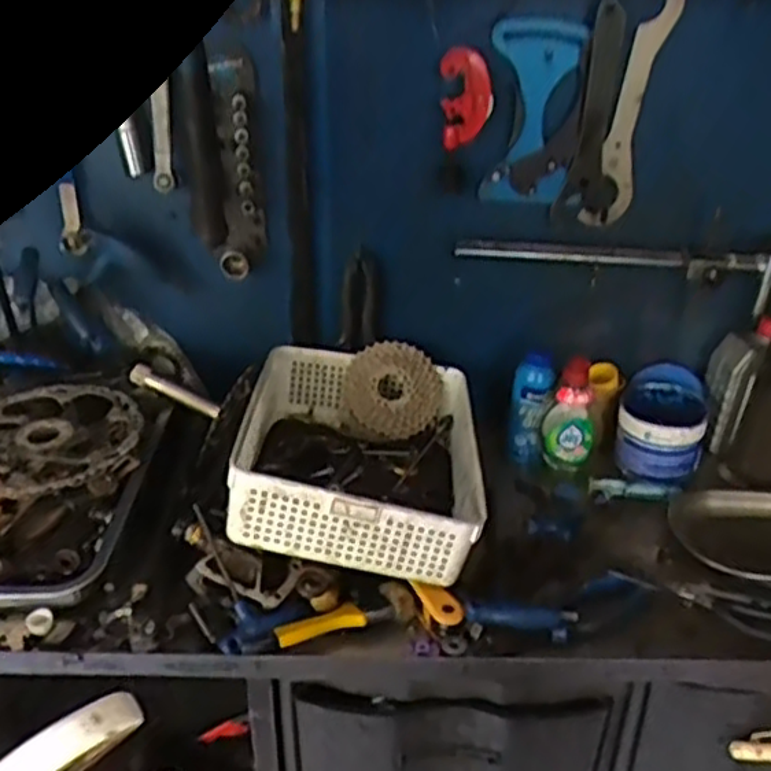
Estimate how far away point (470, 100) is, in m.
0.886
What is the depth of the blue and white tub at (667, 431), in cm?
102.1
